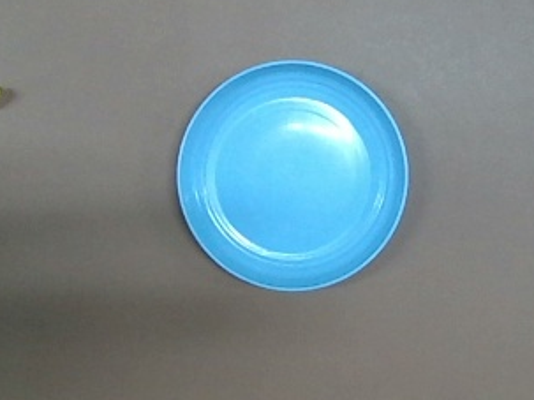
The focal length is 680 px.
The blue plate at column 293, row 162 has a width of 19.7 cm.
